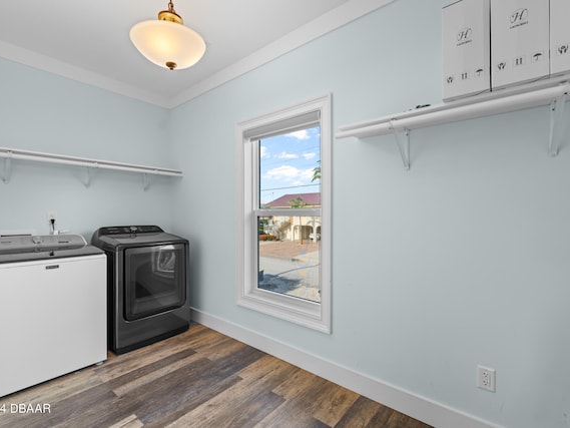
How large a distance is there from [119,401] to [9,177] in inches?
77.6

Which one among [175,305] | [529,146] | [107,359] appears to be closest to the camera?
[529,146]

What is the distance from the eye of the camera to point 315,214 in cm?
216

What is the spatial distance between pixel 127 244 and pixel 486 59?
265 cm

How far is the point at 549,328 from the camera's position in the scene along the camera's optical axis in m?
1.22

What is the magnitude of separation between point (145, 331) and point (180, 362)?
507 millimetres

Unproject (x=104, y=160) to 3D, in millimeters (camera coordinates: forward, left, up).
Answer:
(2699, 1718, 506)

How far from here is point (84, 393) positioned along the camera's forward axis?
1827 millimetres

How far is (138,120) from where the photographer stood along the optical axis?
122 inches

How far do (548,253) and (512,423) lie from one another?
2.69 ft

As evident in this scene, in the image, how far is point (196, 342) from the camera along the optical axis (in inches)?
101

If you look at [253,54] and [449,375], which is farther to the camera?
[253,54]

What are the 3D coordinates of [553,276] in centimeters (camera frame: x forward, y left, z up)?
(121, -118, -27)

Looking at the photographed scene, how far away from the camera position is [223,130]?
8.94 ft

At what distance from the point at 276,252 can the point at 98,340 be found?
5.06 ft

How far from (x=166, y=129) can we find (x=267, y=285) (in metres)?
2.21

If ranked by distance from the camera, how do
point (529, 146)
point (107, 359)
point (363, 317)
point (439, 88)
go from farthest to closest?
1. point (107, 359)
2. point (363, 317)
3. point (439, 88)
4. point (529, 146)

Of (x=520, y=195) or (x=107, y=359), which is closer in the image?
(x=520, y=195)

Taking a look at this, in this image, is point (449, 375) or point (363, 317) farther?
point (363, 317)

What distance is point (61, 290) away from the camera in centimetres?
201

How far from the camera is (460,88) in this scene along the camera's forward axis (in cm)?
123

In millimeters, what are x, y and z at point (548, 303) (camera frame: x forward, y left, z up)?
(1224, -1171, -396)

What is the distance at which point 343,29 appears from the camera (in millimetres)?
1872
